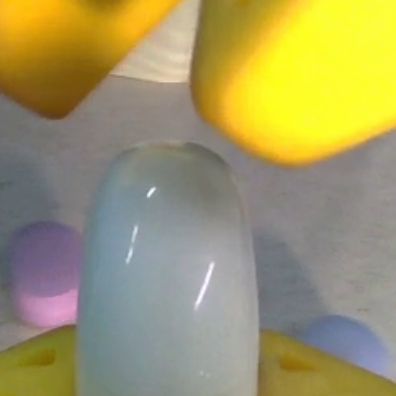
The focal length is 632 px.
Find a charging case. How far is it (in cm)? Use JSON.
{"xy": [169, 319], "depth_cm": 6.0}
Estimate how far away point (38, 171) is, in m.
0.433
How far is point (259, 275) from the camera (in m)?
0.358
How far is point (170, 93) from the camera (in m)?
0.544
